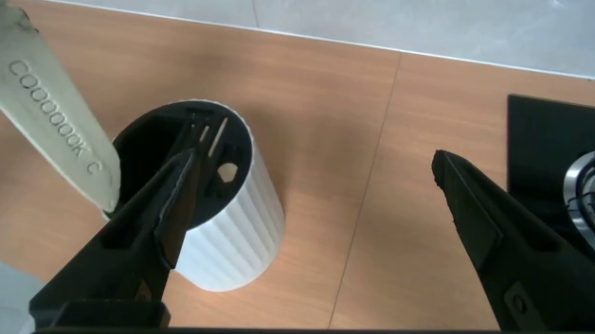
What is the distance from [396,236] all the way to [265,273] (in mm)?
187

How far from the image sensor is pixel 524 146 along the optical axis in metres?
0.488

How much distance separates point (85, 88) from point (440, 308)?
0.762 meters

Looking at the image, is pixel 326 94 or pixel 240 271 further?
pixel 326 94

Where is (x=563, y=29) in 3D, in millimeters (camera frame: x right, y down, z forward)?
(433, -224, 503)

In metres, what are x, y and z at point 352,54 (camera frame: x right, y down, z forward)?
(0.112, -0.228, 0.625)

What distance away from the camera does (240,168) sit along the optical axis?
0.271m

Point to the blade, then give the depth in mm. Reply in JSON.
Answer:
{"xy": [59, 123], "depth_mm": 210}

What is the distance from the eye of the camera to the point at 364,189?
0.475 m

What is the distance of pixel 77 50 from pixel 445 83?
0.824 m

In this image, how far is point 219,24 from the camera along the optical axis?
0.733 m

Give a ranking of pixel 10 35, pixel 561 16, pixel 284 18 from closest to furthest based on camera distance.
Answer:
pixel 10 35, pixel 561 16, pixel 284 18

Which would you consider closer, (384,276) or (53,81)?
(53,81)

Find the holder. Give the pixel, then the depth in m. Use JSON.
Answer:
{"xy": [235, 236], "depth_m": 0.294}

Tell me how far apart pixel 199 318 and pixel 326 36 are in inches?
22.24

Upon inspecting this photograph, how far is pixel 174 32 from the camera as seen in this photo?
28.97 inches

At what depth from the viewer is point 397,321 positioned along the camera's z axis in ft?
1.240

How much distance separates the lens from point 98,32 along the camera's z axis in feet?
2.508

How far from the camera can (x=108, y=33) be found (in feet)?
2.495
